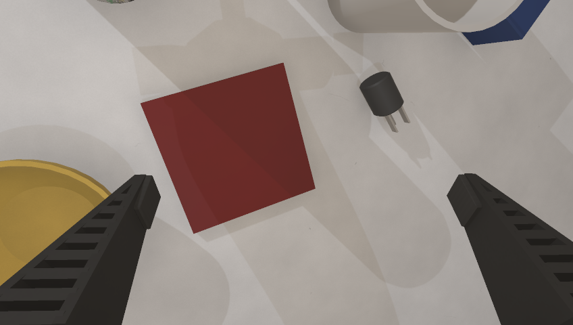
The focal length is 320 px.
(1) Find the depth of the plug @ (384, 97).
Solution: Around 0.24 m.
(2) Depth reading at the spot at (44, 244)?
Solution: Around 0.22 m.
(3) Camera-to-tile @ (232, 145) range?
Solution: Around 0.24 m.
